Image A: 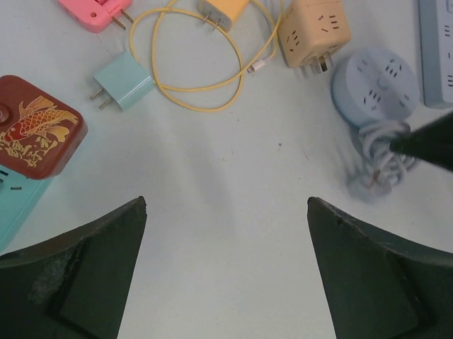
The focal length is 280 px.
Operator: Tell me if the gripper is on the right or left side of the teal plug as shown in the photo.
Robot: right
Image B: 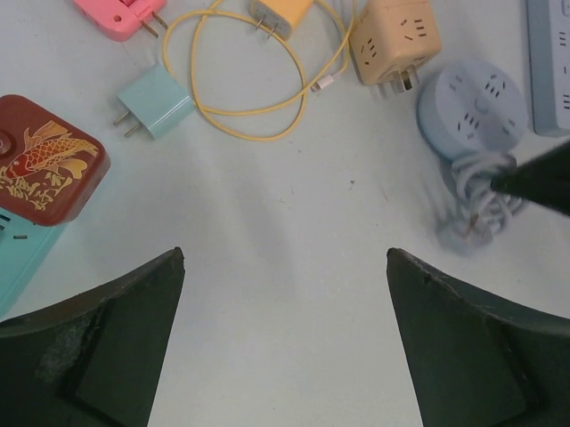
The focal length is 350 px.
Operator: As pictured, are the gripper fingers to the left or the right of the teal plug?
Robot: right
